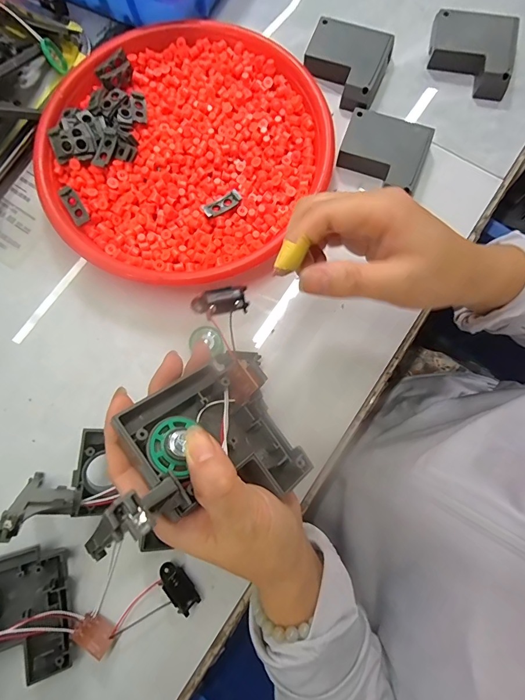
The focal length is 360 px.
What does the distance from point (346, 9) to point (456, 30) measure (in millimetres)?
123

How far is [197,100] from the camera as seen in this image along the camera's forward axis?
33.4cm

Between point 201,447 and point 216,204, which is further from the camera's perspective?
point 216,204

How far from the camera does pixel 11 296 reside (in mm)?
325

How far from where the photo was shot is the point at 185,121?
1.077 feet

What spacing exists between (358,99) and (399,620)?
0.43m

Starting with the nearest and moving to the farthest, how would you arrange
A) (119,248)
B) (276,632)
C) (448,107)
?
1. (276,632)
2. (119,248)
3. (448,107)

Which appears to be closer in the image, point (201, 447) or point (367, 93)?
point (201, 447)

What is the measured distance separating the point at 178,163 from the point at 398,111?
226 millimetres

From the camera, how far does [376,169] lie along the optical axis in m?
0.33

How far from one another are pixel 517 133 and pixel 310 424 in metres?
0.34

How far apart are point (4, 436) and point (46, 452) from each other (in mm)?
40

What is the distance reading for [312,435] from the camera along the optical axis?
30.3cm

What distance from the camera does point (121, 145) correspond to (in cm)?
31.3

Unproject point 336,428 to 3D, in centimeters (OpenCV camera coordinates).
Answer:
(6.1, 6.5, 29.9)

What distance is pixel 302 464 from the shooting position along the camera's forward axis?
198 millimetres

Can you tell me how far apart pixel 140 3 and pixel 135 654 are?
55.5 centimetres

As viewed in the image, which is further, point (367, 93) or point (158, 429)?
point (367, 93)

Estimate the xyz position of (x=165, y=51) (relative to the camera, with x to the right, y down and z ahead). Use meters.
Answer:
(-0.093, -0.284, 0.344)

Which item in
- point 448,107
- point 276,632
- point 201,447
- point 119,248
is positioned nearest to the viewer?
point 201,447

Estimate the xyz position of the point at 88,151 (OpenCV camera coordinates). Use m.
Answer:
(-0.149, -0.170, 0.310)

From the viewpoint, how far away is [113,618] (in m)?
0.27

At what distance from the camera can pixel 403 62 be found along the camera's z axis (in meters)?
0.36
